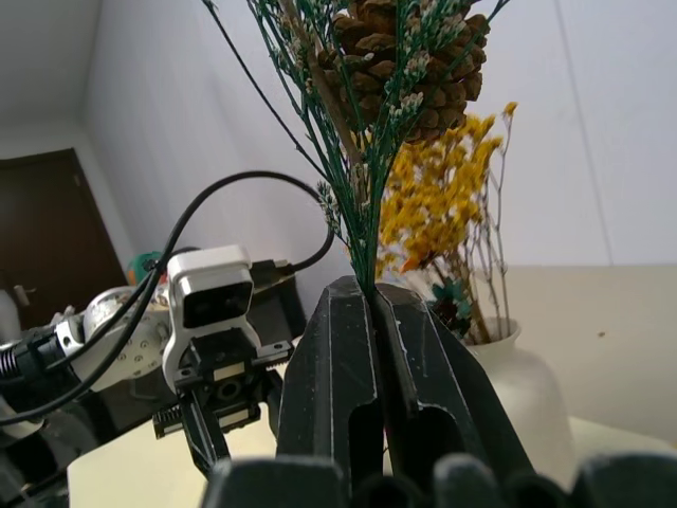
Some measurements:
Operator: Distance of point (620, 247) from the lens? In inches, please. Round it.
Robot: Looks like 26 in.
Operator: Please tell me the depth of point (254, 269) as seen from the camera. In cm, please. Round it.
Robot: Roughly 28 cm from the viewpoint.
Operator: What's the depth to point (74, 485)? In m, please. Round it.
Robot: Point (74, 485) sits about 0.56 m away.
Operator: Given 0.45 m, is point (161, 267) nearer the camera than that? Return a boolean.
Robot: true
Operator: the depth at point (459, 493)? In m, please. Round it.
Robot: Close to 0.05 m.
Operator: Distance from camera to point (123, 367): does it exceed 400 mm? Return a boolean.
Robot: false
